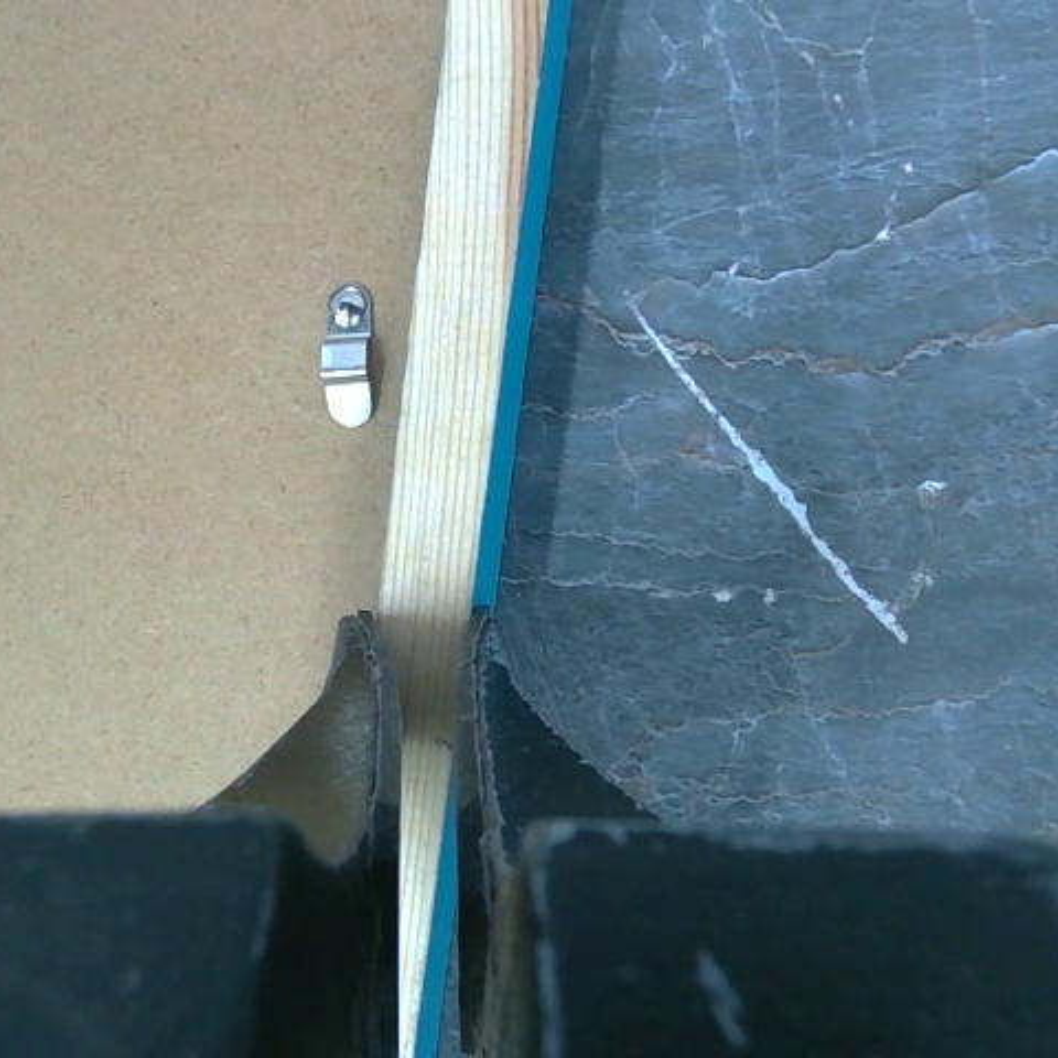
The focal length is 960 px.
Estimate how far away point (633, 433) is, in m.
0.15
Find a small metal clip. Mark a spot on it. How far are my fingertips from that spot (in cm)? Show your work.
Where the fingertips would meet: pixel (434, 639), depth ≈ 15.0 cm
Small metal clip: pixel (349, 384), depth ≈ 15.5 cm
Ahead = object depth - fingertip depth = 15.5 - 15.0 = 0.5 cm
Right of the fingertips ≈ -1.4 cm
Down from the fingertips ≈ -4.1 cm
Distance = sqrt(ahead^2 + right^2 + down^2) = sqrt(0.5^2 + (-1.4)^2 + (-4.1)^2) = 4.4 cm
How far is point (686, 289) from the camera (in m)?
0.15
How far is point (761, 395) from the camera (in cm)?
14.9
